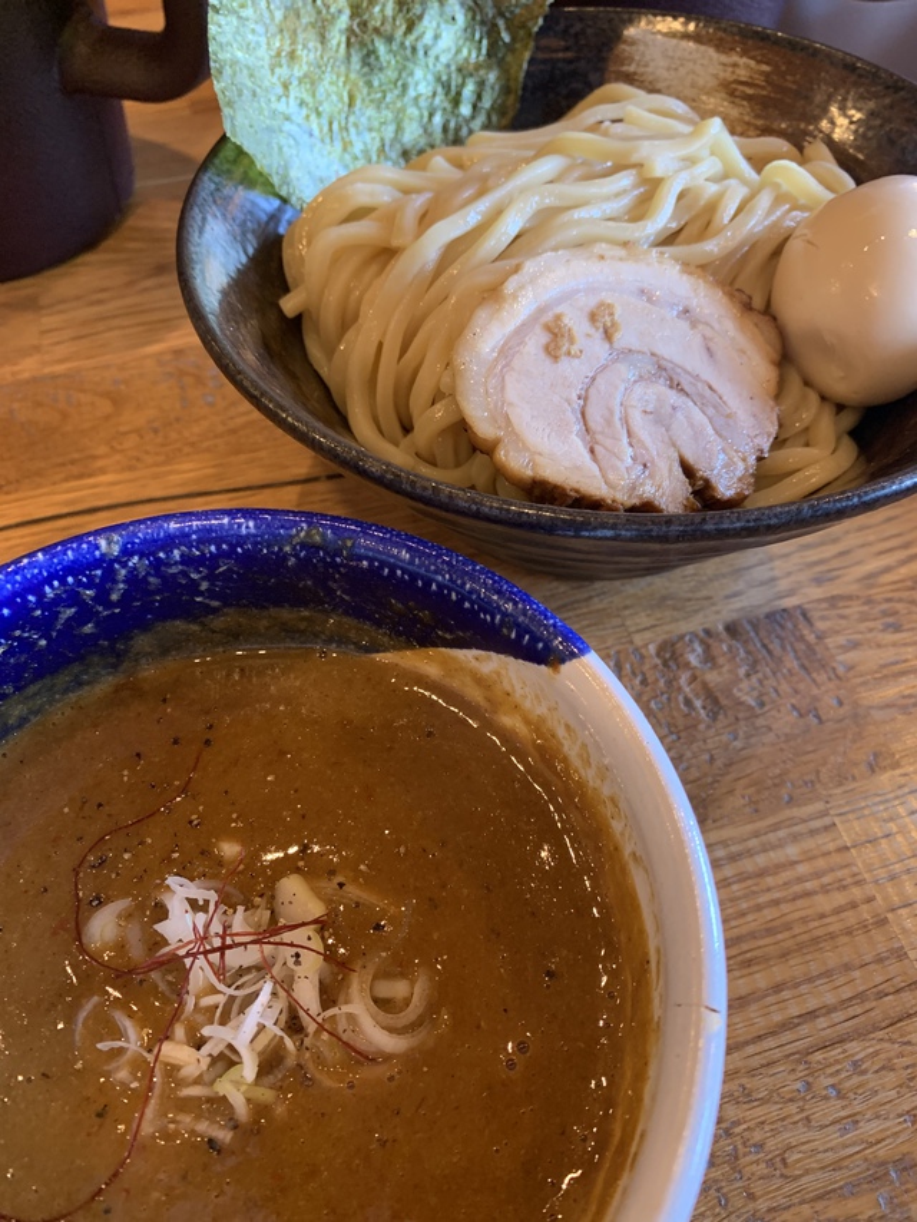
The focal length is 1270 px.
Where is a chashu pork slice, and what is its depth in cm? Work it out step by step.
Location: (621, 381)
Opposite edges: (454, 350), (775, 413)
Size in the image = √((775 − 454)² + (413 − 350)²) = 327 px
Physical size ≈ 8.0 cm
Distance from the camera = focal length × physical size ÷ size in the image = 1270 × 8.0 ÷ 327 = 31.1 cm
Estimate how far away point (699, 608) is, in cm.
31.9
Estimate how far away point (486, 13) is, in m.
0.369
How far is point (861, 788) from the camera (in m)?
0.289
